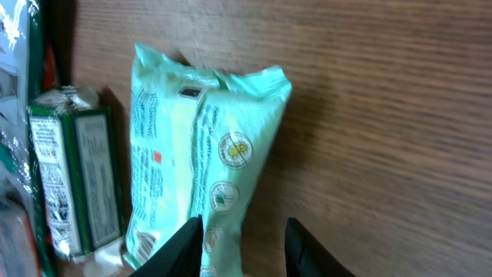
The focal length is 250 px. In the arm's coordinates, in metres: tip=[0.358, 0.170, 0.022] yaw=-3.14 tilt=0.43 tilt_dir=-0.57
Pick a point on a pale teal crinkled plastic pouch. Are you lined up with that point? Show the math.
Pale teal crinkled plastic pouch: pixel (207, 112)
Going straight down, the gripper lands at: (267, 195)
Gap right in the image ≈ -0.015 m
Gap up in the image ≈ 0.044 m
Image right, in the arm's axes = (cos(yaw), sin(yaw)) = (cos(-3.14), sin(-3.14)) = (-1.000, -0.002)
Image up, in the arm's axes = (-sin(yaw), cos(yaw)) = (0.002, -1.000)
Move = gap right × image right + gap up × image up = -0.015 × (-1.000, -0.002) + 0.044 × (0.002, -1.000) = (0.015, -0.044) m
New position = tip + move = (0.358, 0.170) + (0.015, -0.044) = (0.373, 0.126) m
Distance to move = √(0.015² + (-0.044)²) = 0.046 m
Lined up (within 0.02 m)? 0.046 ≥ 0.02, so no
